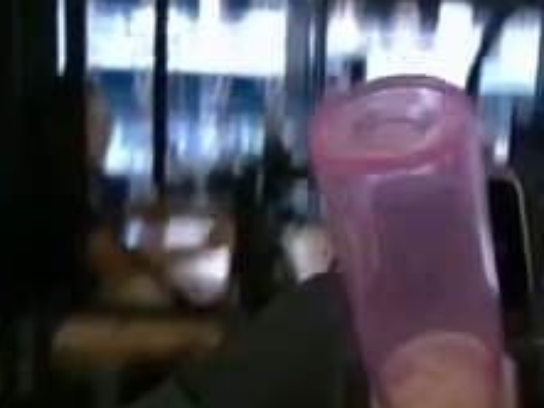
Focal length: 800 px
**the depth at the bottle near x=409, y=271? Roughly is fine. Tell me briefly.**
It's about 11 cm away.

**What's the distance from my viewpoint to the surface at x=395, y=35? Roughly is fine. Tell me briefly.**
430 cm or so.

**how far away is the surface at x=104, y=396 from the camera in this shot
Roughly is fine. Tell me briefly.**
Depth: 186 cm.

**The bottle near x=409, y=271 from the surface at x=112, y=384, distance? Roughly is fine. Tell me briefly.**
Straight line: 181 cm.

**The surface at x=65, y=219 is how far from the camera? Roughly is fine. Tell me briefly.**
Somewhere near 289 cm.

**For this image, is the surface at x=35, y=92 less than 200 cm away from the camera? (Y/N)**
N

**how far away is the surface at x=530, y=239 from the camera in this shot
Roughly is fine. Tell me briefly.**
That's 22 cm.

